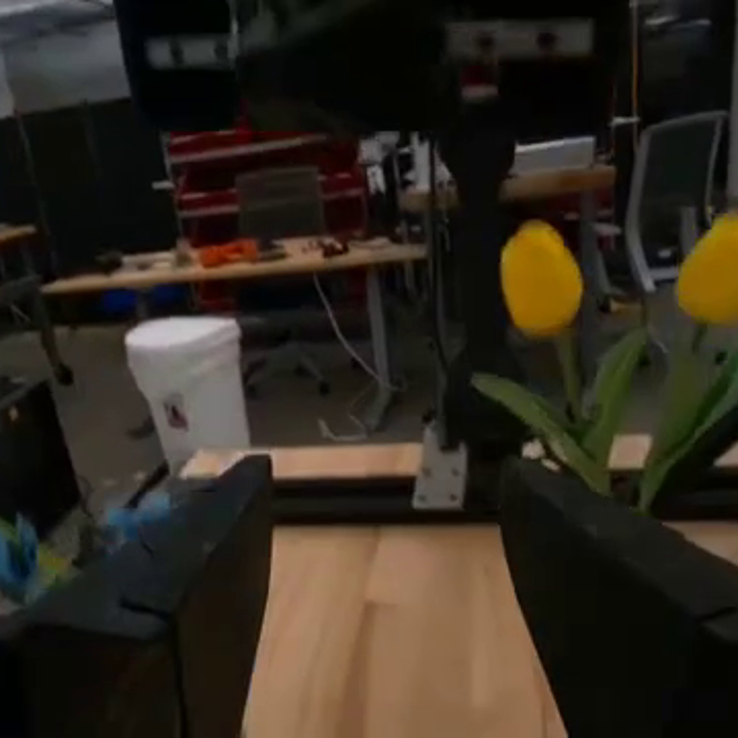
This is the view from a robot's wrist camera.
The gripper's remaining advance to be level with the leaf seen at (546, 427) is 8.8 in.
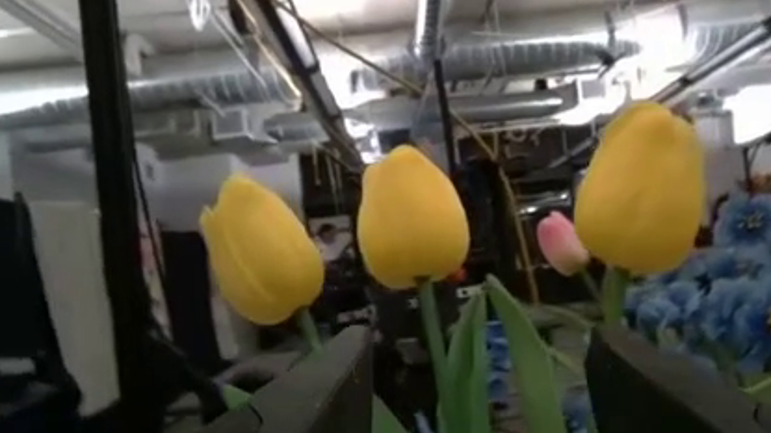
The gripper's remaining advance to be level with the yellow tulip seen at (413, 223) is 3.3 in.
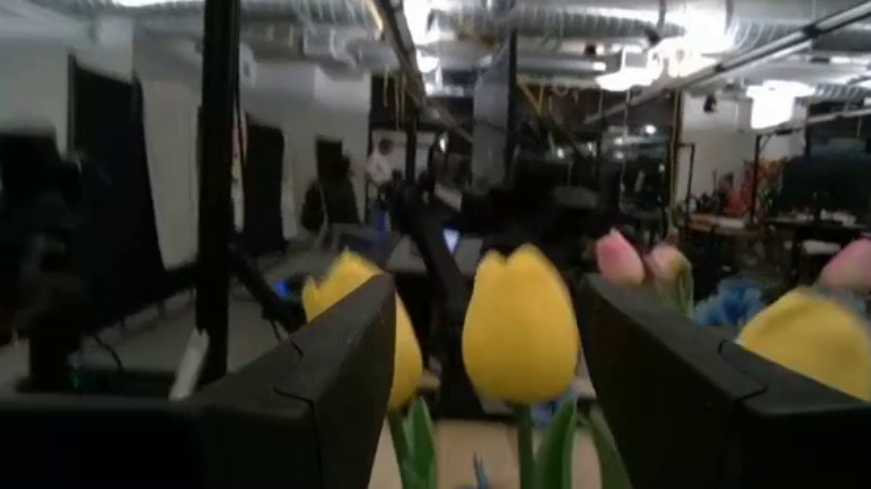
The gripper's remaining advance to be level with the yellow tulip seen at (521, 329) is 1.3 in.
